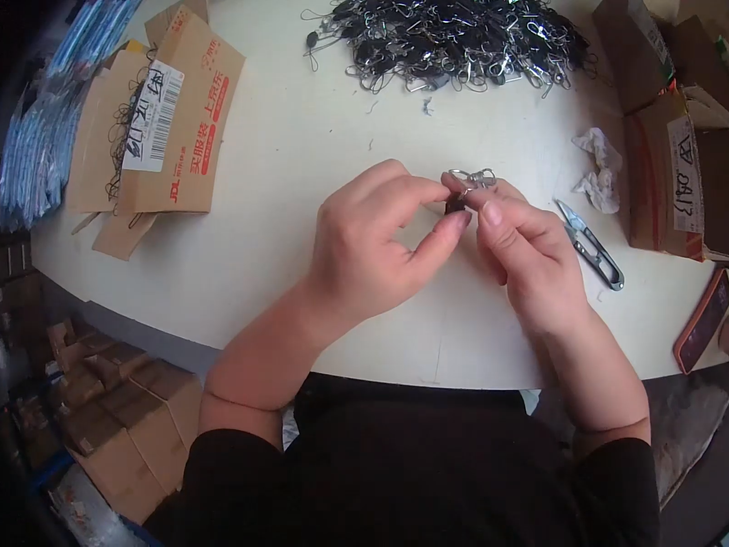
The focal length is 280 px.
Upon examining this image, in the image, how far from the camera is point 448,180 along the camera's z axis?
0.553ft

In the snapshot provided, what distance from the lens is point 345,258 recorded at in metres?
0.152

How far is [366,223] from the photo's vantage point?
14.1cm

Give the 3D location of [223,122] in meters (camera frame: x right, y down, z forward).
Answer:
(-0.171, -0.175, 0.265)

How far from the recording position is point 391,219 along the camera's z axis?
14.5 cm

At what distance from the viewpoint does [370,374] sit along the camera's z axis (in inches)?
11.18

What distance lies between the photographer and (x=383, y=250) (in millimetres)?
151

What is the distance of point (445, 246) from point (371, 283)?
0.051 meters

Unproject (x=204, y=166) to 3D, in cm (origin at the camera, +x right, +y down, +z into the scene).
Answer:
(-18.2, -11.8, 26.1)

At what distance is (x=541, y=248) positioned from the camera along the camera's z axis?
14.1 cm

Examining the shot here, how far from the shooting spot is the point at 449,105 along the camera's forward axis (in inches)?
8.75

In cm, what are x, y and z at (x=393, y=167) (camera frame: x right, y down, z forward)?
(1.5, -6.2, 15.5)

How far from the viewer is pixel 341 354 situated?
288mm
